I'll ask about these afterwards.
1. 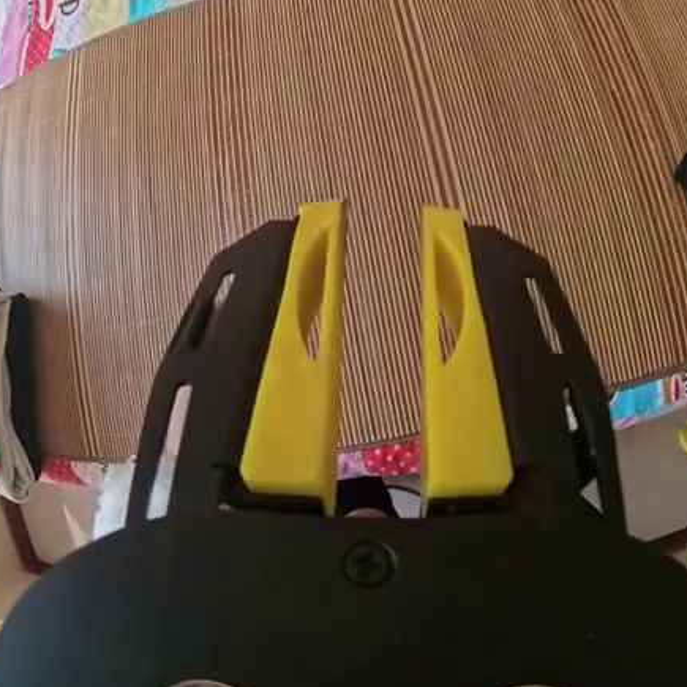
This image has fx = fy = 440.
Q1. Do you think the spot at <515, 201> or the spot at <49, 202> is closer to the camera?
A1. The spot at <515, 201>, by the look of it.

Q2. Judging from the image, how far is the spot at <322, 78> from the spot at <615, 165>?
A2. About 48.7cm, straight-line.

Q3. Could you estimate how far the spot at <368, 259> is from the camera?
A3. Depth: 63.4cm.

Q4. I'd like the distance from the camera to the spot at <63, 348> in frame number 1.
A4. I'd say 77.6cm.

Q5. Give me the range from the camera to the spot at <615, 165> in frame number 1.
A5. About 53.9cm.

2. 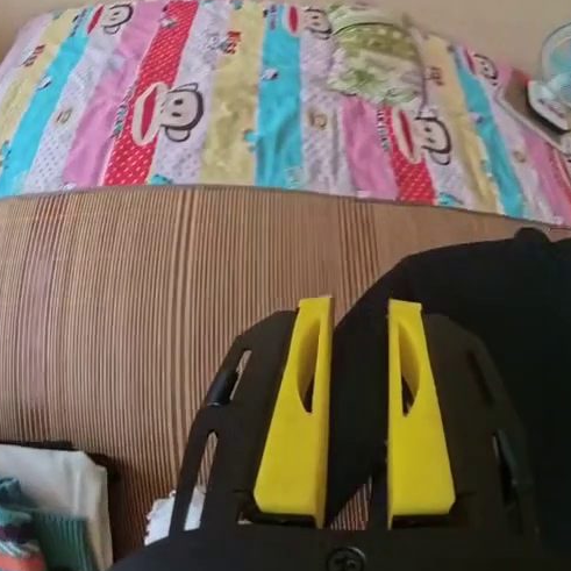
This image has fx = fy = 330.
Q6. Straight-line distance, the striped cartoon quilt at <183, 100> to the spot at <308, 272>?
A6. They're about 54.3cm apart.

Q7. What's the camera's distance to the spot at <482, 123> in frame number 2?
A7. The spot at <482, 123> in frame number 2 sits about 86.1cm away.

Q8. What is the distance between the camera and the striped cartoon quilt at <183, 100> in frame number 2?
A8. The striped cartoon quilt at <183, 100> in frame number 2 sits about 74.4cm away.

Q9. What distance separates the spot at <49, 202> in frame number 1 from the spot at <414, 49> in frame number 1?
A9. I get 76.3cm.

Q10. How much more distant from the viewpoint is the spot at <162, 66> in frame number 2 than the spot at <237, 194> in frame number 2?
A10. 10.5cm more distance.

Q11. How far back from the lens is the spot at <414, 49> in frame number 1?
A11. Depth: 58.9cm.

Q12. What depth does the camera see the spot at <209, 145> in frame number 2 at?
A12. The spot at <209, 145> in frame number 2 sits about 70.7cm away.

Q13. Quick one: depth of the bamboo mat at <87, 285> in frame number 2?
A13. It's roughly 58.9cm from the lens.

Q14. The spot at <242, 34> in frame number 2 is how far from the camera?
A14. Roughly 85.2cm from the viewpoint.

